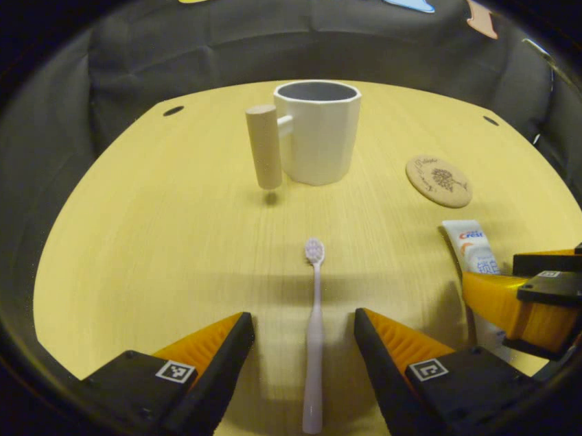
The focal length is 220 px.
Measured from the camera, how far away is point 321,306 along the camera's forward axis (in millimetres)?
155

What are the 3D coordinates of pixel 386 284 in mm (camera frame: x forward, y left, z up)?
(161, -78, -62)

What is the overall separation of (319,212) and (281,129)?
0.096m

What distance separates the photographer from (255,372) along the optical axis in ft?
0.403

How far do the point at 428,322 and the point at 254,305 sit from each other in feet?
0.474

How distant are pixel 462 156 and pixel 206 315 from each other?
0.425m

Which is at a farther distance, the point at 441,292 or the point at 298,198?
the point at 298,198

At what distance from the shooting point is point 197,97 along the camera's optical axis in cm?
49.7

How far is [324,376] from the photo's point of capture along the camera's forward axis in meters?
0.118

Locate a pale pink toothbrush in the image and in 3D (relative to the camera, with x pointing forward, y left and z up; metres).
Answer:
[313,335], at (0.134, -0.016, -0.094)

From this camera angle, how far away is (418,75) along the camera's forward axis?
46.9cm

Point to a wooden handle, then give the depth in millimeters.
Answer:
(264, 147), 160 millimeters

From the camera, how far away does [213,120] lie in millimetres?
363

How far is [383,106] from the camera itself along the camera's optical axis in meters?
0.377

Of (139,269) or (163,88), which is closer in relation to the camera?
(139,269)

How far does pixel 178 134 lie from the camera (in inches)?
13.66

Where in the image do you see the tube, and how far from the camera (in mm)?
(471, 243), 154 mm

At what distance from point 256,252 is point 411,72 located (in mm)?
754

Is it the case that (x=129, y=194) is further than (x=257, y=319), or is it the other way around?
(x=129, y=194)

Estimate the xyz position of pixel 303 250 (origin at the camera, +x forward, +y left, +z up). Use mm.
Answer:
(187, -10, -32)

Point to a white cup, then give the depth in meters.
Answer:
(317, 131), 0.180 meters
